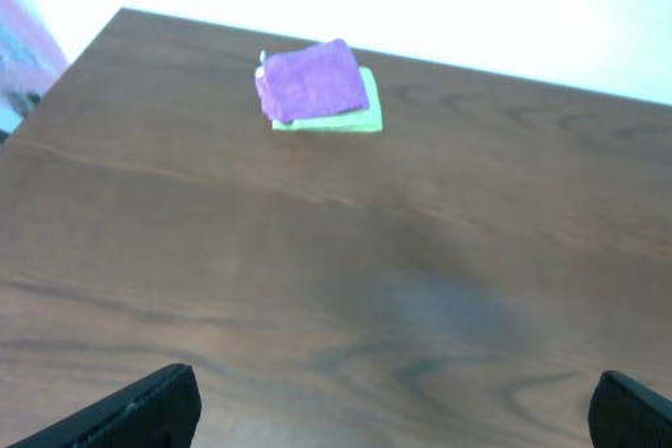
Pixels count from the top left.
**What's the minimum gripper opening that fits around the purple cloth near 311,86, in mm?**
approximately 154mm

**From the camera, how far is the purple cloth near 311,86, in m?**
approximately 0.643m

